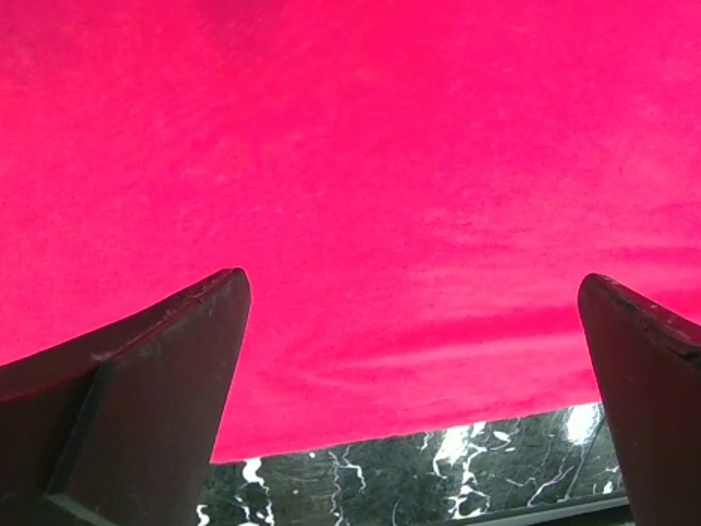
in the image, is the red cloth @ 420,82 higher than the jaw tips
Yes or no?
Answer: yes
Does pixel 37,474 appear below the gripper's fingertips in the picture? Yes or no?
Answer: yes
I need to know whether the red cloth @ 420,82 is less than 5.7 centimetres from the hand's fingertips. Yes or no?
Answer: no
